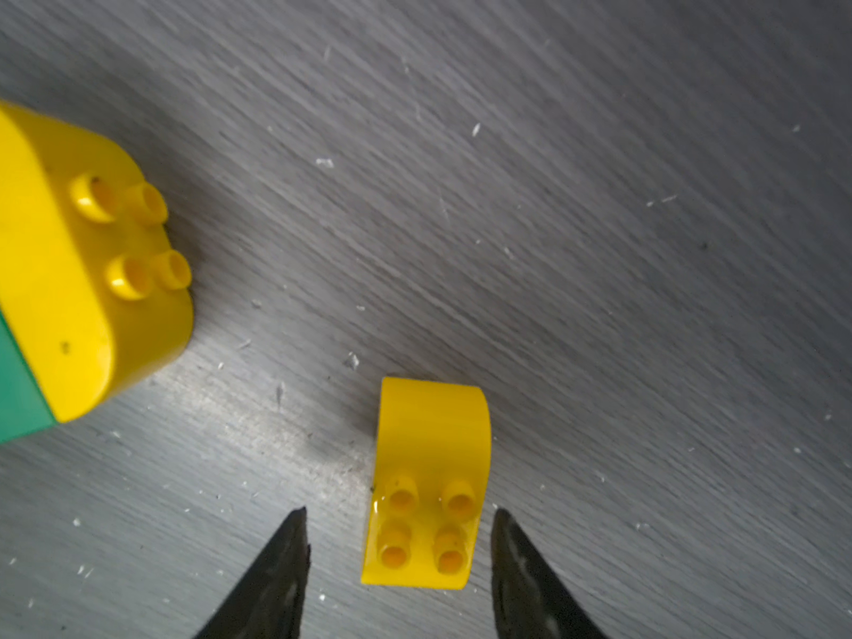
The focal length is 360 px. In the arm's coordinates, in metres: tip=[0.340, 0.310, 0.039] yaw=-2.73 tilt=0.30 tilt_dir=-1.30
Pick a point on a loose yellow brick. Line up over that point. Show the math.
Loose yellow brick: pixel (426, 437)
Going straight down, the gripper lands at: (408, 525)
Gap right in the image ≈ 0.005 m
Gap up in the image ≈ 0.022 m
Image right, in the arm's axes = (cos(yaw), sin(yaw)) = (cos(-2.73), sin(-2.73)) = (-0.916, -0.400)
Image up, in the arm's axes = (-sin(yaw), cos(yaw)) = (0.400, -0.916)
Move = gap right × image right + gap up × image up = 0.005 × (-0.916, -0.400) + 0.022 × (0.400, -0.916) = (0.004, -0.022) m
Target = tip + move = (0.340, 0.310) + (0.004, -0.022) = (0.344, 0.288) m
Distance to move = √(0.004² + (-0.022)²) = 0.022 m
Lined up before the move (within 0.02 m)? 0.022 ≥ 0.02, so no
